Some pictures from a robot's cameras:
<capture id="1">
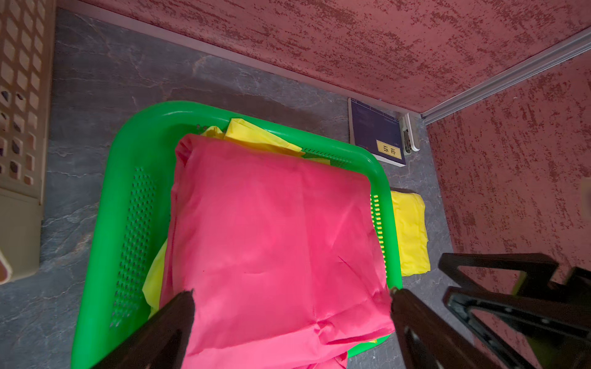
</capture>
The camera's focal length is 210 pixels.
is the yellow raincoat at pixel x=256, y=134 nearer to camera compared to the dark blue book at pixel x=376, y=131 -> Yes.
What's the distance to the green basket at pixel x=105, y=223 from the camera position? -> 16.6cm.
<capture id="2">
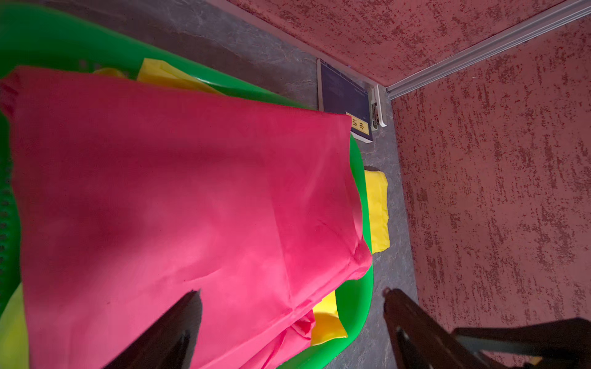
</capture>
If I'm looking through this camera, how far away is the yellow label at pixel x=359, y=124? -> 49.1cm.
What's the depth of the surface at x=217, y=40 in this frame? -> 29.1cm.
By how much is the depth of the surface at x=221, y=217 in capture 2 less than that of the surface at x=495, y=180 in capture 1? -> 43.5cm.
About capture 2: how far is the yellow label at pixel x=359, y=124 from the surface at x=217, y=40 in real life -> 33.6cm.
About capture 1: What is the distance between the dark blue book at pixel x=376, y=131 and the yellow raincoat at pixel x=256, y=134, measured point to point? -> 37.5cm.
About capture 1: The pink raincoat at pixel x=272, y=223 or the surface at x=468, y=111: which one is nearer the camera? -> The pink raincoat at pixel x=272, y=223.
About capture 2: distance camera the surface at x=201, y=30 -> 27.8cm.
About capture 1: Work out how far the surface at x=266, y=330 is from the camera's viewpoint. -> 18.3cm.
